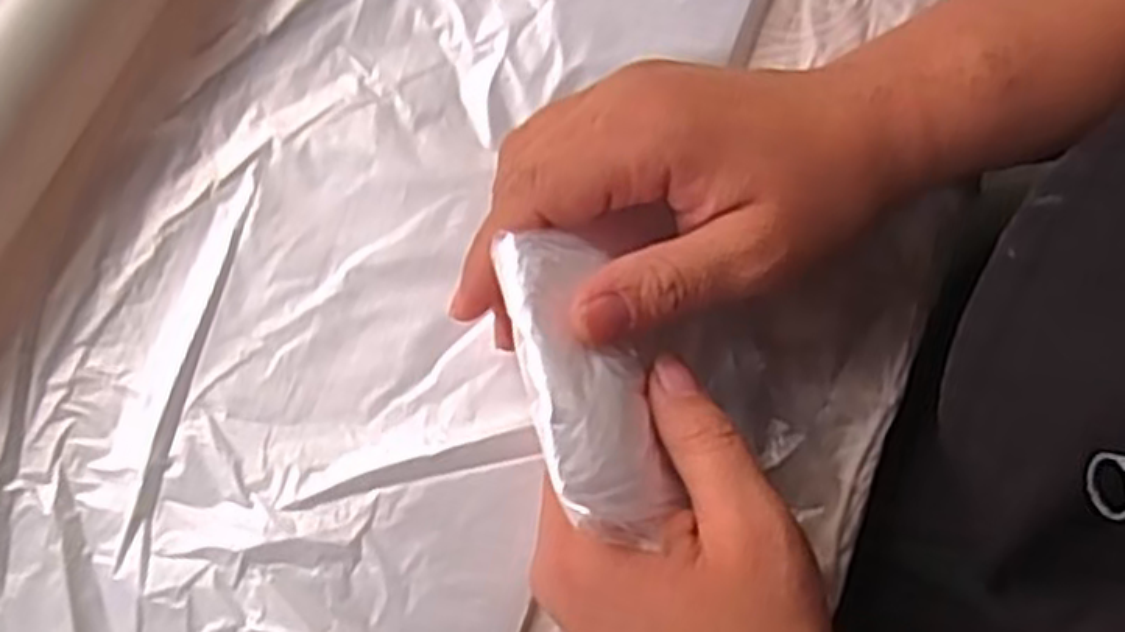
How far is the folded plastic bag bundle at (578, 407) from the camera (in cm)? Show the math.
Opposite edges: (539, 231), (637, 546)
Real size: about 8.3 cm
Size in pixels = sqrt((637 - 539)^2 + (546 - 231)^2) = 330 px
Focal length: about 1050 px
Depth = focal length * real size / size in pixels = 1050 * 8.3 / 330 = 26.4 cm
